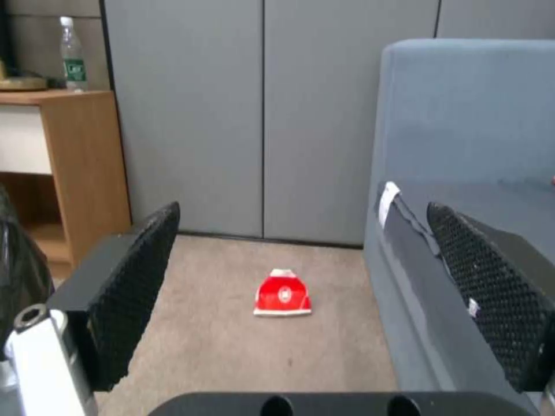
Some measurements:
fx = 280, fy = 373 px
the surface at (185, 187) distance to camera = 1.186 metres
the red-and-white carton at pixel (283, 294) depth from viewpoint = 0.863 metres
far object the surface at (47, 233) vs the surface at (351, 341) = the surface at (47, 233)
nearest to cam (the surface at (60, 170)|the surface at (119, 221)) = the surface at (60, 170)
point-to-point distance the red-and-white carton at pixel (283, 294)–the surface at (352, 142) = 0.515 metres
